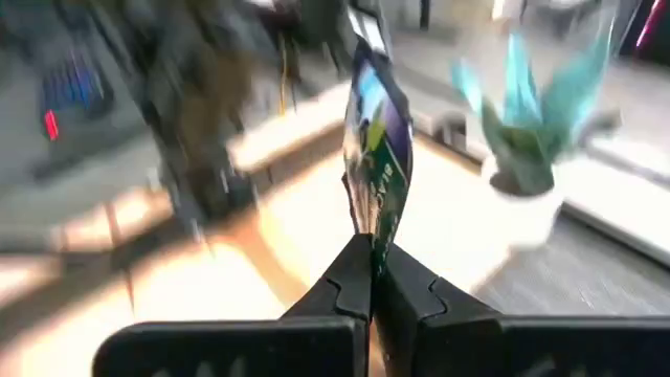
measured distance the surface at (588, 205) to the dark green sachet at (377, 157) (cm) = 48
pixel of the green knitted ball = Not in the image
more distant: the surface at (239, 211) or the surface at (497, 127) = surface at (239, 211)
